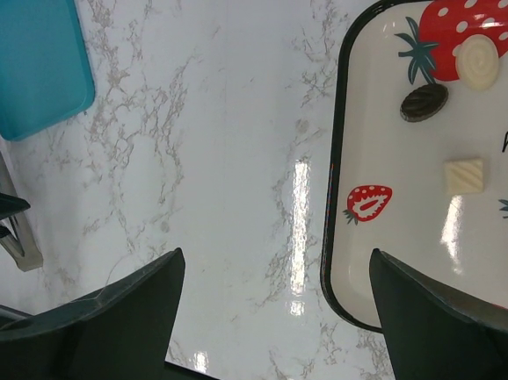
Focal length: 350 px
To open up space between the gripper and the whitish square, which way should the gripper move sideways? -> Left
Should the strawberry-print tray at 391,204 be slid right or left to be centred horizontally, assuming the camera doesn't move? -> Left
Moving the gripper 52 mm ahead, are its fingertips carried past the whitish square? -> No
